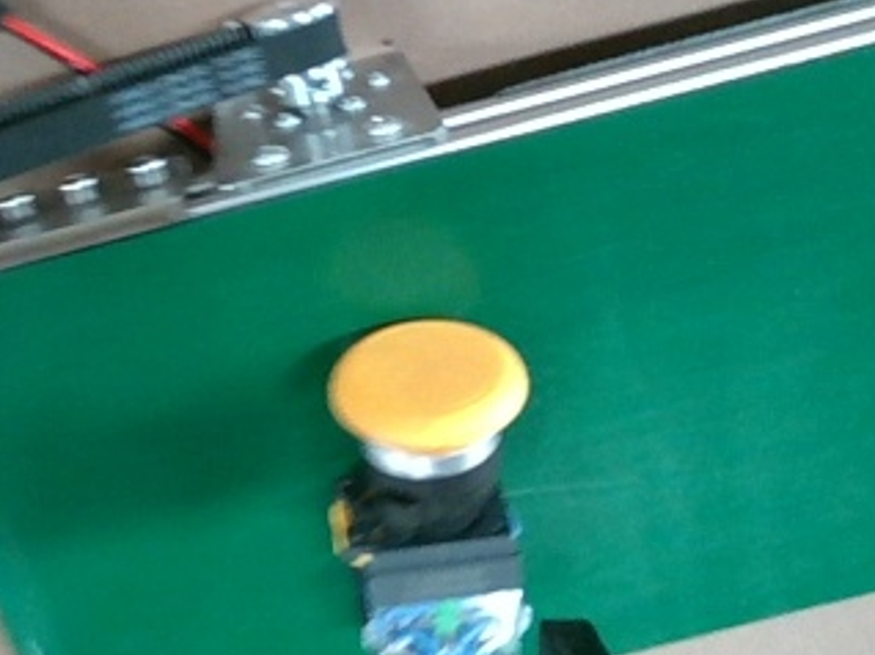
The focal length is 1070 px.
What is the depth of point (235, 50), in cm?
23.0
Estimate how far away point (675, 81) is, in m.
0.214
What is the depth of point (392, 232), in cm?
22.1
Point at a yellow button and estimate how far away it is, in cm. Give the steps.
Pixel: (427, 386)
Endpoints: (328, 388), (526, 388)
Span in pixels = 526 - 328 = 198 px
Real span ~ 4.2 cm
Distance from the camera = focal length * real span / span in pixels = 1070 * 4.2 / 198 = 22.7 cm
